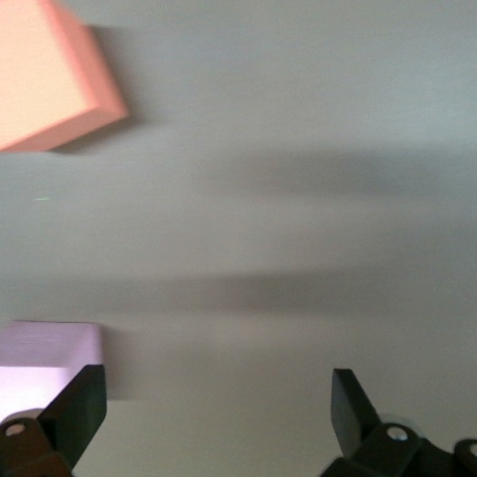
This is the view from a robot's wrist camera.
1. If the end pink block @ (23, 368) gets towed away from the middle of the image, which side goes first, left or right?
left
2. Compared with the spot now at the image centre, does the orange block @ (25, 72) slip out of the picture earlier or later when the camera turns right?
earlier
3. If the wrist turned the camera away from the end pink block @ (23, 368), would it be turning left or right?
right
4. Which direction, left or right, would you tug the orange block @ (25, 72) to get it nearer the middle of the image?
right
